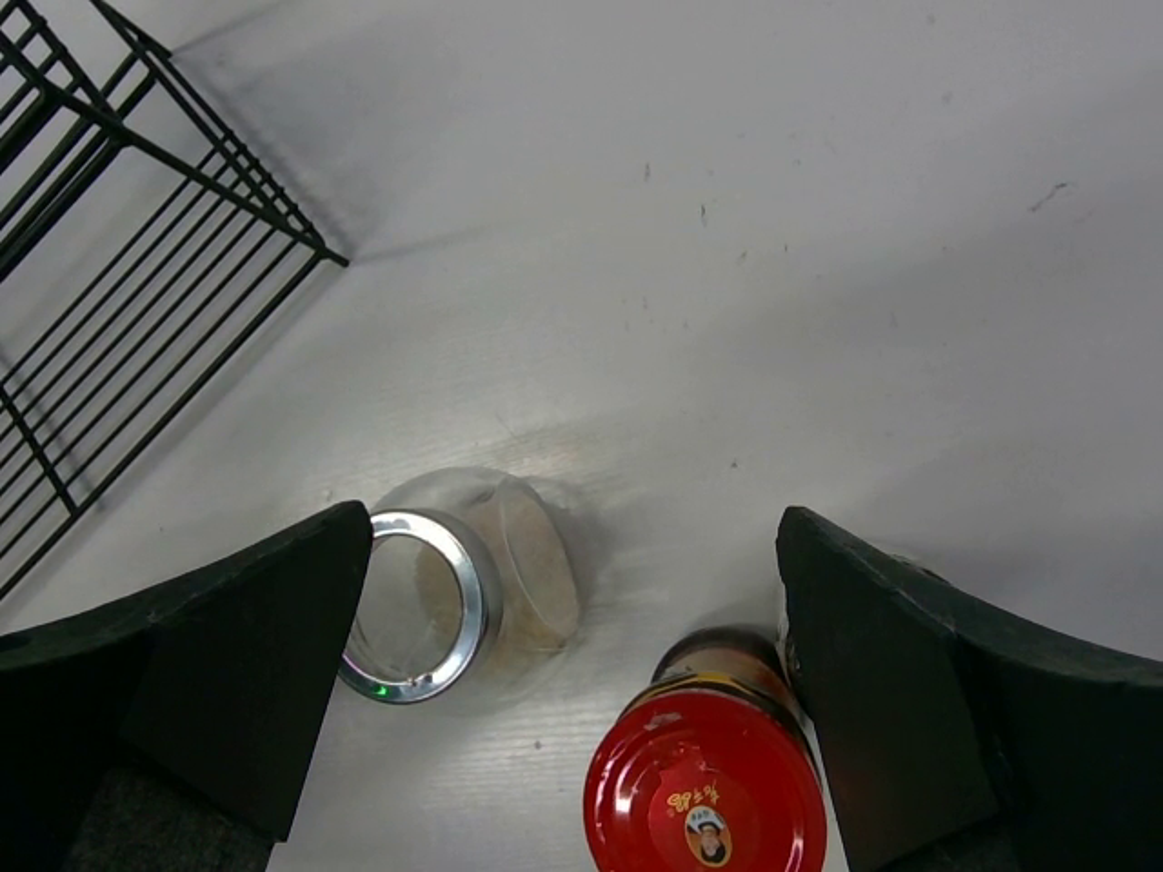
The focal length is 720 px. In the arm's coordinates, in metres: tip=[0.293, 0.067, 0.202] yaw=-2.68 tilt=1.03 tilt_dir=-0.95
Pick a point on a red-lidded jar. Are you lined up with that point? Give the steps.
Red-lidded jar: at (700, 782)
Where the gripper would land, going straight down: (697, 526)
Error right in the picture ≈ 0.018 m
Error up in the picture ≈ -0.068 m
Picture right, in the arm's axes = (cos(yaw), sin(yaw)) = (cos(-2.68), sin(-2.68)) = (-0.895, -0.445)
Picture up, in the arm's axes = (-sin(yaw), cos(yaw)) = (0.445, -0.895)
Move = error right × picture right + error up × picture up = 0.018 × (-0.895, -0.445) + (-0.068) × (0.445, -0.895) = (-0.046, 0.053) m
Goal = tip + move = (0.293, 0.067) + (-0.046, 0.053) = (0.247, 0.120) m
Length of the move = √((-0.046)² + 0.053²) = 0.070 m
Lined up (within 0.02 m)? 0.070 ≥ 0.02, so no
